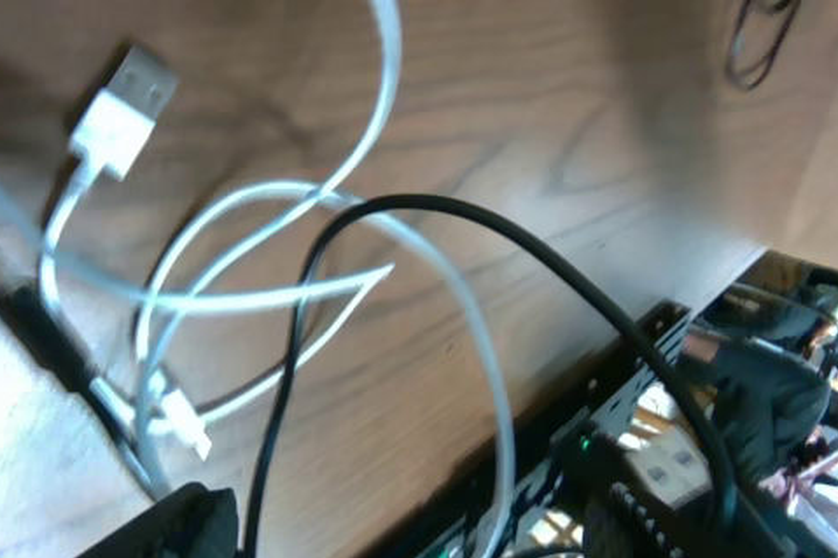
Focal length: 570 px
Straight-line range from the fingertips to the plug at pixel column 116, row 125: 11 cm.
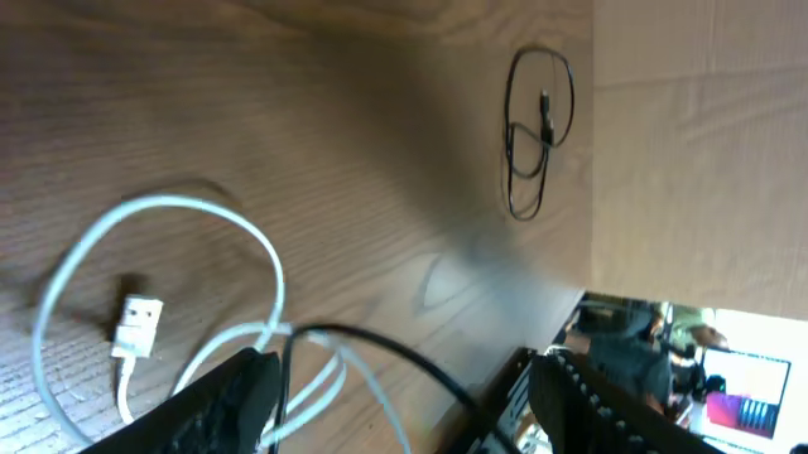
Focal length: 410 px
Straight-line range from the fingertips to the plug at pixel column 135, row 329: 15 cm.
